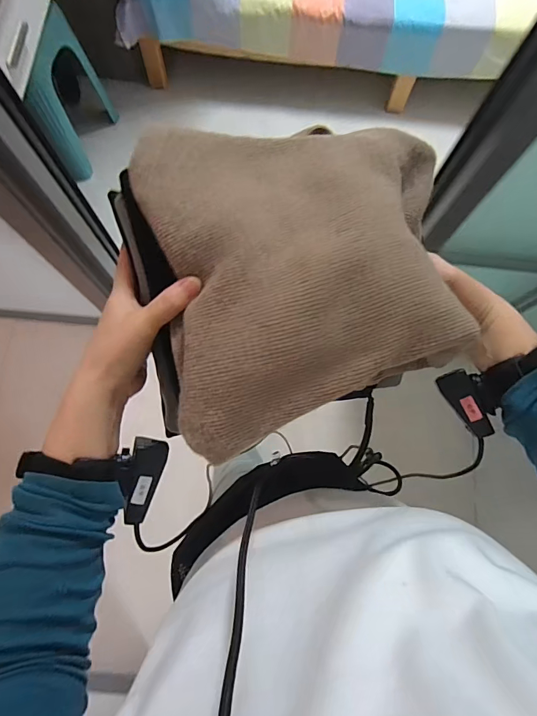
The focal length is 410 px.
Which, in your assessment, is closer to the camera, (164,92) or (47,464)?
(47,464)

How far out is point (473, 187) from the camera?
0.648 meters

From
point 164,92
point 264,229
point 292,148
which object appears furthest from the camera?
point 164,92

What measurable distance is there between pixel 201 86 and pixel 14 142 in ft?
4.057

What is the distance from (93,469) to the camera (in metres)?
0.313

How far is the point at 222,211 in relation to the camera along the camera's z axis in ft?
1.029

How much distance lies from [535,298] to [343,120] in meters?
1.164

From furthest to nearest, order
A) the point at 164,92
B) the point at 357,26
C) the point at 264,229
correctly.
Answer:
the point at 164,92
the point at 357,26
the point at 264,229

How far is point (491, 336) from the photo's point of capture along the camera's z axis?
38.6 cm

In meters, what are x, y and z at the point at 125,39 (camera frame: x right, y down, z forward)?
(-0.495, -1.098, 1.405)

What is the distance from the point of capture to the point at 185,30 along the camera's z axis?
1422 millimetres

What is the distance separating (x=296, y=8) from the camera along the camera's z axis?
4.379ft

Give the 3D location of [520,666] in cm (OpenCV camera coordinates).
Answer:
(10.8, 13.2, 17.4)

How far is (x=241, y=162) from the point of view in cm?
34.2

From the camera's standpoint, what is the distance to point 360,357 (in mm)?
303

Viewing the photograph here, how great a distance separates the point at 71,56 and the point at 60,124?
0.716 feet

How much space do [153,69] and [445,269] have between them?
1625 mm

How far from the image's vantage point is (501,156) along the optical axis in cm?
59.4

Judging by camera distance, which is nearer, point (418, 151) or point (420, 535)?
point (420, 535)

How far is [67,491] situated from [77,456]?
0.084ft

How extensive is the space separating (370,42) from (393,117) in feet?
1.106

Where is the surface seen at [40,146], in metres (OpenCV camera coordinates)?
(-0.403, -0.374, 0.721)
